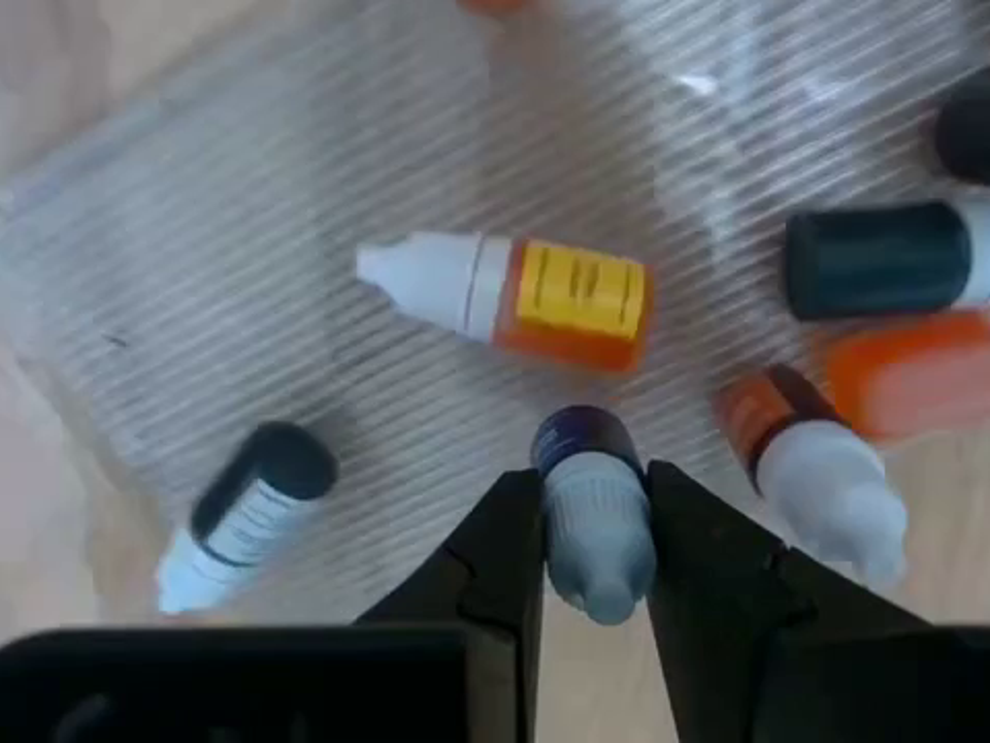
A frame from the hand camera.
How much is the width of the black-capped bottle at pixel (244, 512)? 0.018m
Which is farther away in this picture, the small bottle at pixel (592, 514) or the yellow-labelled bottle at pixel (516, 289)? the yellow-labelled bottle
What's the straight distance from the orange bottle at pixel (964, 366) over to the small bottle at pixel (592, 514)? 0.070m
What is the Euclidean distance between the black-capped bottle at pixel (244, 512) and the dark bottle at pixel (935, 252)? 0.129m
